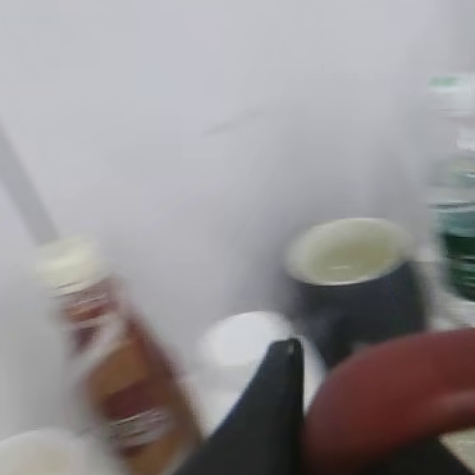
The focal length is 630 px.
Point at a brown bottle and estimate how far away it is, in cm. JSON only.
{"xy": [127, 379], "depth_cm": 34.9}
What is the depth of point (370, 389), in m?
0.075
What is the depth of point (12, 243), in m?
0.383
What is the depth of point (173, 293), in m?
0.452
